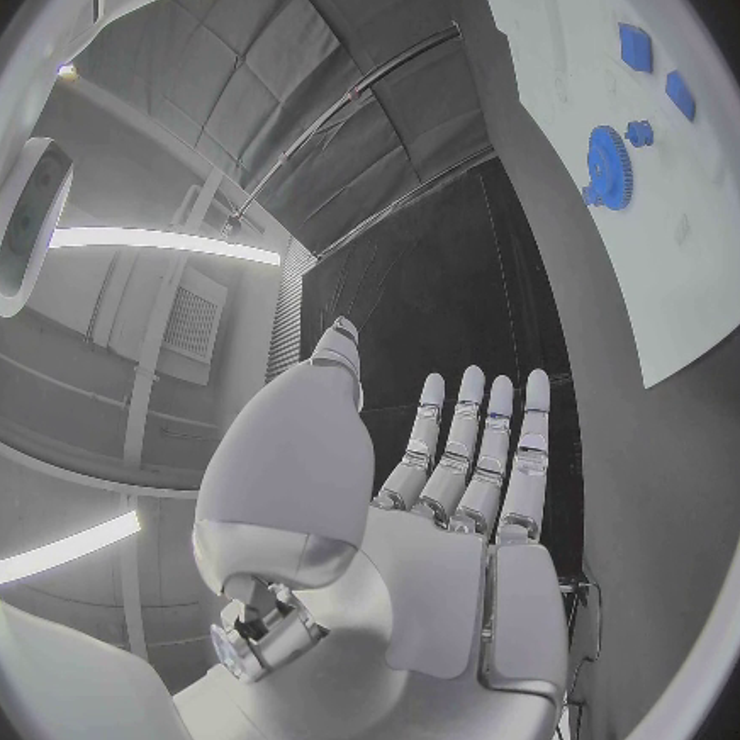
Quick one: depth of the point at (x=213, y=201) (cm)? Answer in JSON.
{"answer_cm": 204.2}
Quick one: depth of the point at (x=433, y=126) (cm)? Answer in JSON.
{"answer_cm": 82.7}
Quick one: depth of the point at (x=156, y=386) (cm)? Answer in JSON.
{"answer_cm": 138.5}
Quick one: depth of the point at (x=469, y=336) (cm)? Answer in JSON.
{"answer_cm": 78.4}
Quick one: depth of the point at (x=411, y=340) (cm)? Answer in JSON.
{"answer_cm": 88.9}
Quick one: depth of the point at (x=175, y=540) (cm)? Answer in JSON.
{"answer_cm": 115.4}
